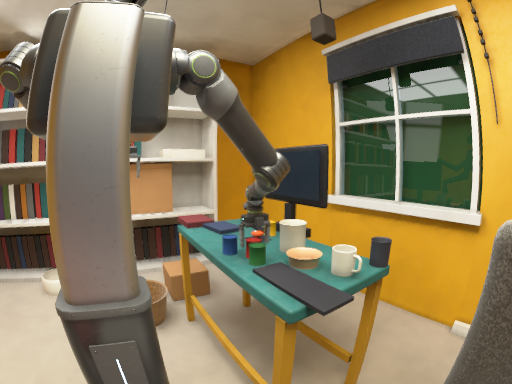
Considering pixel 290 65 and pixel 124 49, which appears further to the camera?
pixel 290 65

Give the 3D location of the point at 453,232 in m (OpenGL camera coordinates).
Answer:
(1.368, -0.281, -1.335)

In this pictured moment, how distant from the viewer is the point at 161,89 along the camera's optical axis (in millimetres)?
421

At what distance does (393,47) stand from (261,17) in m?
1.358

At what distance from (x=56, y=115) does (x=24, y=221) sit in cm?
265.3

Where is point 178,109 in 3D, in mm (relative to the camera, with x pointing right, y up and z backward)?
(-838, 892, -2510)

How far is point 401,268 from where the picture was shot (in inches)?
66.87

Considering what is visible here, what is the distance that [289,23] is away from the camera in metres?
2.231

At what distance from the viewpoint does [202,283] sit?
203.9cm

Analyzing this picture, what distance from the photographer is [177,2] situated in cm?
177.0

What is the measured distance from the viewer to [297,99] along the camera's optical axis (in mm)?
2682

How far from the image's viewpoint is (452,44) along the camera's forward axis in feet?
3.649

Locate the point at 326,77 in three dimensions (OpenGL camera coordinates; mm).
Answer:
(714, 1160, -2277)

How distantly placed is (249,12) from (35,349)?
331.8 cm

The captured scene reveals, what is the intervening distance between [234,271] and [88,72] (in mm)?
794

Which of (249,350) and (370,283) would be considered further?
(249,350)

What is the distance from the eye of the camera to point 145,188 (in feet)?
8.218

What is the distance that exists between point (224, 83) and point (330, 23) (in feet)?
4.635

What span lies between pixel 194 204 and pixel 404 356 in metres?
2.776

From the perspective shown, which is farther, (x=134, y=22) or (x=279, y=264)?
(x=279, y=264)

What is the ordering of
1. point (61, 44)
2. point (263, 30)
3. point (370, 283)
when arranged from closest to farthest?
point (61, 44), point (370, 283), point (263, 30)

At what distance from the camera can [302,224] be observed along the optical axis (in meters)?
1.081

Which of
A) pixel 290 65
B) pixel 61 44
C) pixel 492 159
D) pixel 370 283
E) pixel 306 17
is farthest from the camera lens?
pixel 290 65
